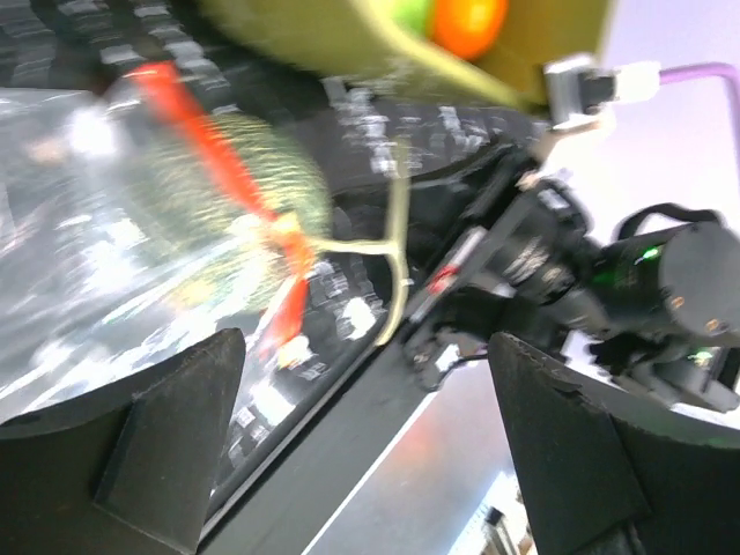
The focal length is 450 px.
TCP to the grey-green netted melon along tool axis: 16.3 centimetres
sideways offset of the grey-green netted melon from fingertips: 13.2 centimetres to the left
